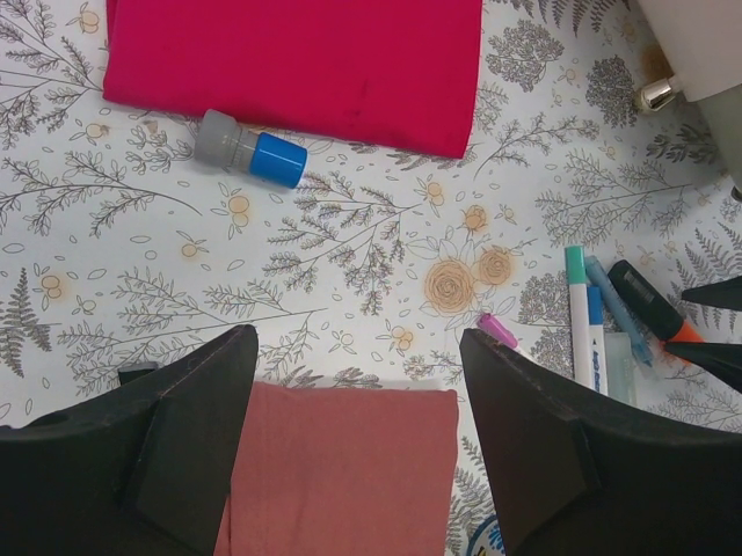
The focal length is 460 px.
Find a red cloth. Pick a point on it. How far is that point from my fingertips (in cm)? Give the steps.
Where the fingertips would meet: at (357, 337), depth ≈ 14.9 cm
Red cloth: at (379, 72), depth ≈ 30.6 cm
Ahead = object depth - fingertip depth = 30.6 - 14.9 = 15.7 cm
Right of the fingertips ≈ 1.3 cm
Down from the fingertips ≈ -16.0 cm
Straight-line distance = sqrt(ahead^2 + right^2 + down^2) = sqrt(15.7^2 + 1.3^2 + (-16.0)^2) = 22.5 cm
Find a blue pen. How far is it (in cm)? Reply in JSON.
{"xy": [596, 272], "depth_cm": 35.9}
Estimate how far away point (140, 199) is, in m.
0.276
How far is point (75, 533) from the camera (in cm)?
6.2
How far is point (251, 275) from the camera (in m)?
0.292
